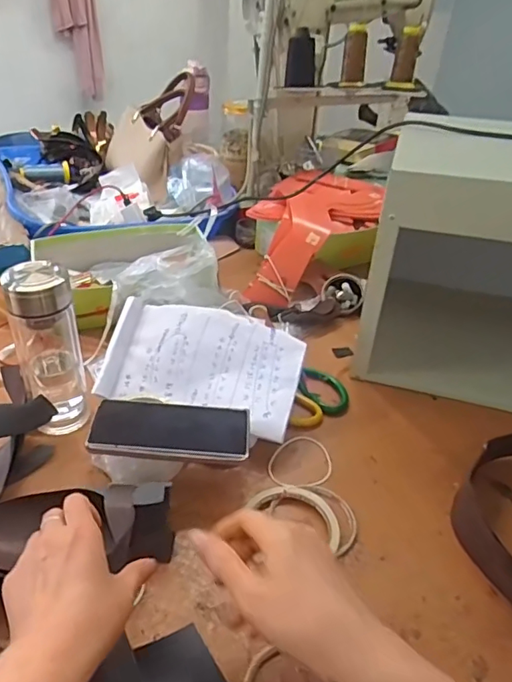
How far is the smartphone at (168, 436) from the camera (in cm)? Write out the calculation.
Opposite edges: (91, 424), (249, 439)
True size across the view ≈ 16.4 cm
Size in the image = √((249 − 91)² + (439 − 424)²) = 159 px
Focal length ≈ 530 px
Depth = focal length × true size / size in the image = 530 × 16.4 / 159 = 54.7 cm
